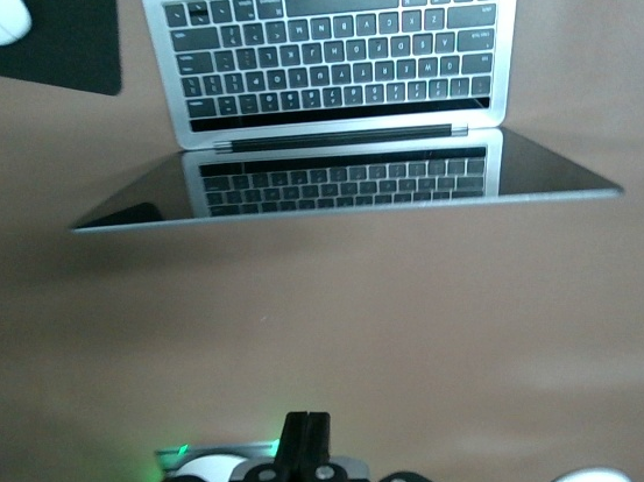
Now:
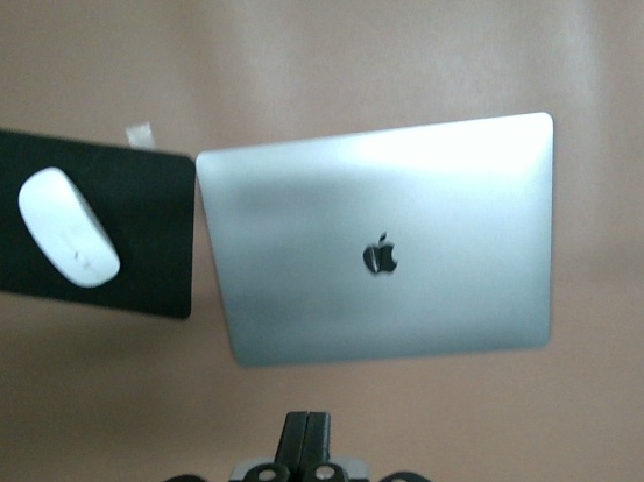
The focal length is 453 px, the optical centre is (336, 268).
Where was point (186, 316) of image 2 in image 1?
[118, 89]
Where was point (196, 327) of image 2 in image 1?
[130, 103]
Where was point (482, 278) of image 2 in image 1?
[442, 41]
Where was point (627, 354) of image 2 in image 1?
[580, 135]
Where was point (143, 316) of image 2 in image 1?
[68, 89]
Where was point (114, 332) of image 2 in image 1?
[36, 110]
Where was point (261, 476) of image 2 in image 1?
on the gripper
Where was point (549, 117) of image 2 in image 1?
out of view
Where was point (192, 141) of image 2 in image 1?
out of view
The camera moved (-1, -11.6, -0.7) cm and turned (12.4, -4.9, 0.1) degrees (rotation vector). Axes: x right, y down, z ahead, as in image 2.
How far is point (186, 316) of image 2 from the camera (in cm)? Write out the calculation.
Match in image 1: (118, 89)
Lens distortion: small
With the camera's turn undone = (118, 89) rotated by (-12.4, 4.9, -0.1) degrees = (175, 199)
Parallax in y = 199 - 316 = -117 px
Pixels from centre = 199 - 268 = -69 px
Depth = (focal length * move down - pixels from centre * move ahead) / parallax = (453 * (-11.6) - (-69) * (-0.7)) / (-117) = (-5254.8 - 48.3) / (-117) = -5303.1 / (-117) = 45.3 cm
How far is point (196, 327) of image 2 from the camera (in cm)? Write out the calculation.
Match in image 1: (130, 103)
Lens distortion: small
With the camera's turn undone = (130, 103) rotated by (-12.4, 4.9, -0.1) degrees = (184, 211)
Parallax in y = 211 - 327 = -116 px
Pixels from centre = 211 - 268 = -57 px
Depth = (focal length * move down - pixels from centre * move ahead) / parallax = (453 * (-11.6) - (-57) * (-0.7)) / (-116) = (-5254.8 - 39.9) / (-116) = -5294.7 / (-116) = 45.6 cm
